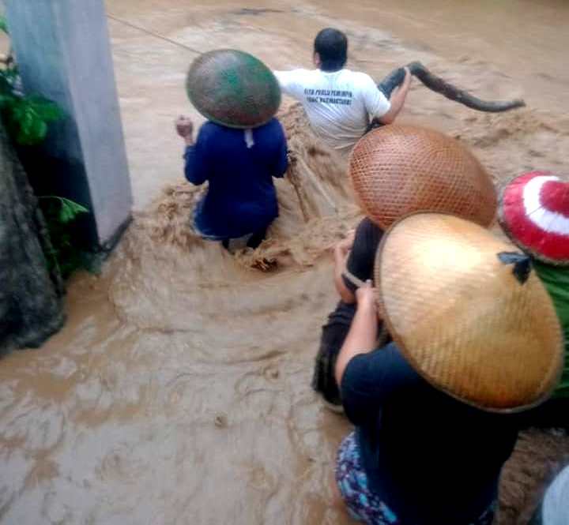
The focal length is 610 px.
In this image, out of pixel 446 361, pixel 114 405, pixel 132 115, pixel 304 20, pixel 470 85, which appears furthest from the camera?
pixel 304 20

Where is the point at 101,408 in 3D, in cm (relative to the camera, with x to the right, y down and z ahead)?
(-86, 69, 285)

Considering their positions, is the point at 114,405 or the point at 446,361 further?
the point at 114,405

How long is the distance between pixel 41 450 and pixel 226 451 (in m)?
0.81

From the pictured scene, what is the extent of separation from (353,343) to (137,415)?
4.51 ft

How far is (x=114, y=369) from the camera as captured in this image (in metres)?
3.03

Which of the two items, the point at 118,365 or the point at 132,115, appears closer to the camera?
the point at 118,365

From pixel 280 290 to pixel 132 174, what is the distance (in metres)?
1.79

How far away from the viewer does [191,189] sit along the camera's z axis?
4336 mm

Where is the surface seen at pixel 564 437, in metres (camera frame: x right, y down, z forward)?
(1.19, 0.75, 2.59)

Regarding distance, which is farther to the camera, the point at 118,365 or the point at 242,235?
the point at 242,235

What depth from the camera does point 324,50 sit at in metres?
3.81

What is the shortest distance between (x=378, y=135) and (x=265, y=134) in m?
1.46

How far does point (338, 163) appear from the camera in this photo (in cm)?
452

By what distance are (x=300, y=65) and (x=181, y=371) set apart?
5199 millimetres

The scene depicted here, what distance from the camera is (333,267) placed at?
142 inches

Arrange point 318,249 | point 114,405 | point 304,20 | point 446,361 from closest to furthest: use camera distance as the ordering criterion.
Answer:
point 446,361, point 114,405, point 318,249, point 304,20

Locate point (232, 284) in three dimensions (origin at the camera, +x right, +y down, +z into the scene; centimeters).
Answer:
(-31, 13, 363)

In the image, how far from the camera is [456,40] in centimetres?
824

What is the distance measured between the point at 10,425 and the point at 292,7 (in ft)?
26.0

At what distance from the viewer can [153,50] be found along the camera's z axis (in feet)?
24.0

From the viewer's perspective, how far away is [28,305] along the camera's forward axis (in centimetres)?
303

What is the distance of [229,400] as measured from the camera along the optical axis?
2.90 meters
